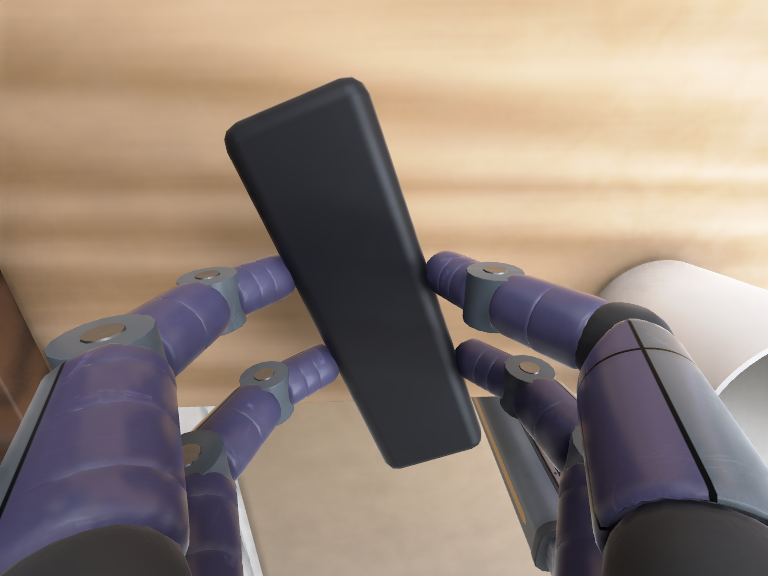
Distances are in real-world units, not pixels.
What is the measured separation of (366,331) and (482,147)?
130 mm

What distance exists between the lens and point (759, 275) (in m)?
0.232

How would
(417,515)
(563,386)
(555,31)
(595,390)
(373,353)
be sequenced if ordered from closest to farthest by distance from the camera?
(595,390)
(563,386)
(373,353)
(555,31)
(417,515)

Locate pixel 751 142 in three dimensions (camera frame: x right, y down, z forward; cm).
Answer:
(21.7, -8.6, 19.8)

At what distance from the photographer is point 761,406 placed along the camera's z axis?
195mm

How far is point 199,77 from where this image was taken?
17.8 centimetres

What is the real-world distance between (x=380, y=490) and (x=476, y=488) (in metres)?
0.580

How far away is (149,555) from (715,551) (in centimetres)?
6.1

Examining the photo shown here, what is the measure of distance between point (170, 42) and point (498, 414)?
0.881 metres

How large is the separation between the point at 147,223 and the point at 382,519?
7.972 ft

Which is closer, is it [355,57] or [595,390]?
[595,390]

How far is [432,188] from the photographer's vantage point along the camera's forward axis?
20.3cm

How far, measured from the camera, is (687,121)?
0.633ft

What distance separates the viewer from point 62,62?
17.4 cm

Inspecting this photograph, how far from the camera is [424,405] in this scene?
160mm

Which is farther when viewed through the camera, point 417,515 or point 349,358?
point 417,515

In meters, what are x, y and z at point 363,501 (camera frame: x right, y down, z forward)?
(-0.125, 1.301, 2.046)

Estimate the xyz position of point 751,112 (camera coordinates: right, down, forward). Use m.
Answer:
(0.210, -0.100, 0.192)

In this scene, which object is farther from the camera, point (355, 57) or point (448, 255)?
point (355, 57)

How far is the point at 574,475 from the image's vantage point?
0.310ft

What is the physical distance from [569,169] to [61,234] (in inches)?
12.31

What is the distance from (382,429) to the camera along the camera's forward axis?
165mm

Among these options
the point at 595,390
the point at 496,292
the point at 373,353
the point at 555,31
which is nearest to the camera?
the point at 595,390
